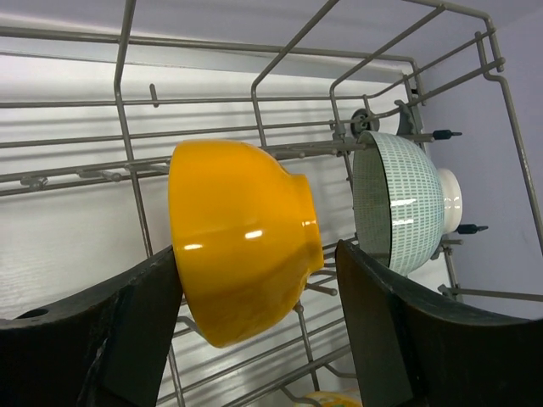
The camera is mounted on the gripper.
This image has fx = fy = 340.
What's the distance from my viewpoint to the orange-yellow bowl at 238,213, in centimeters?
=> 14.4 centimeters.
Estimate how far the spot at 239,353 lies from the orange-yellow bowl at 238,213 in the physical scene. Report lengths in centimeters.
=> 18.4 centimeters.
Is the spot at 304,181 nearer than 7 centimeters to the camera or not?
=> No.
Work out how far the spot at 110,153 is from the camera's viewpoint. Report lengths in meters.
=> 0.264 meters.
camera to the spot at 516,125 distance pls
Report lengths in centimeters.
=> 26.1 centimeters.
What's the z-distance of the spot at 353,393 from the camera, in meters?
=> 0.247 meters.
